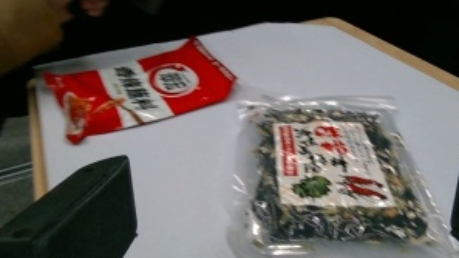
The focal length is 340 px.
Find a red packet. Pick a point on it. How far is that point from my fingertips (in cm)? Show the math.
Where the fingertips would meet: at (288, 161), depth ≈ 11.2 cm
Red packet: at (113, 99), depth ≈ 41.4 cm
Forward = object depth − fingertip depth = 41.4 − 11.2 = 30.2 cm
Right of the fingertips ≈ -19.3 cm
Down from the fingertips ≈ -5.9 cm
Distance = √(forward² + right² + down²) = √(30.2² + (-19.3)² + (-5.9)²) = 36.3 cm
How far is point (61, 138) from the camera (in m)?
0.37
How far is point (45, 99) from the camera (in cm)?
42.8
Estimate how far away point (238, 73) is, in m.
0.49
